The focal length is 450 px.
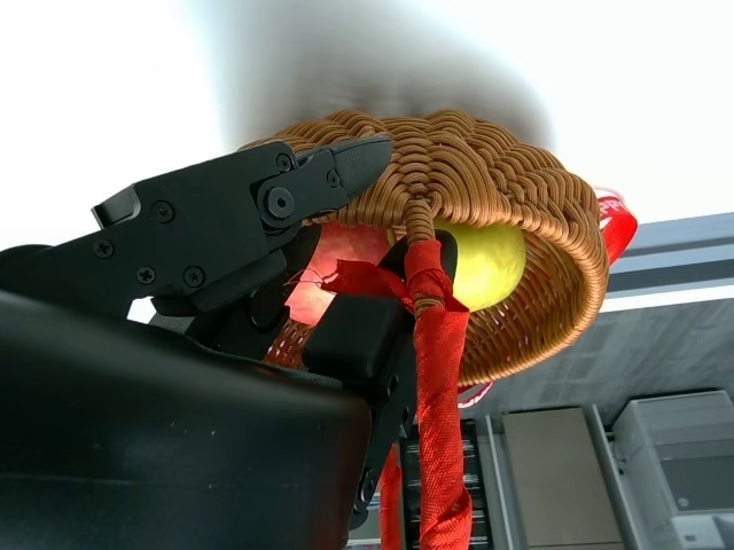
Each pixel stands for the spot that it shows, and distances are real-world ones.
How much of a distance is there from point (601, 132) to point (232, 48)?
193 millimetres

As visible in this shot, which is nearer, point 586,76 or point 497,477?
point 586,76

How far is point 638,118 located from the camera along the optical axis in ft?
0.77

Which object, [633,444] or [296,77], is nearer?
[296,77]

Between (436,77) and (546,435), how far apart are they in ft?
6.53

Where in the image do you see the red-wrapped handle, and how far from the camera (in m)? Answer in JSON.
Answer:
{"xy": [436, 379], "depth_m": 0.107}

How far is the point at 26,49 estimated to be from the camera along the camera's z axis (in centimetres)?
19.3

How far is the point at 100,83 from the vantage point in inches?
8.15

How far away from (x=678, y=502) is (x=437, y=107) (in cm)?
203.5

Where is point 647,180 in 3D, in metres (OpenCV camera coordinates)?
(0.169, -0.059, 0.272)

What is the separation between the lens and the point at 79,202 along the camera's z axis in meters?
0.27

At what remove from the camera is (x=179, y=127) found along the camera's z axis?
0.753 feet

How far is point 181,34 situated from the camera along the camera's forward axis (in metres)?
0.19

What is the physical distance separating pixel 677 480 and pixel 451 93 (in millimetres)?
2050

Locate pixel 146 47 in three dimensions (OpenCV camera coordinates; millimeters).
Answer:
(-97, -100, 194)

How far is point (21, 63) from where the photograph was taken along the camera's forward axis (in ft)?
0.65

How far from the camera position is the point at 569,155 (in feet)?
0.84
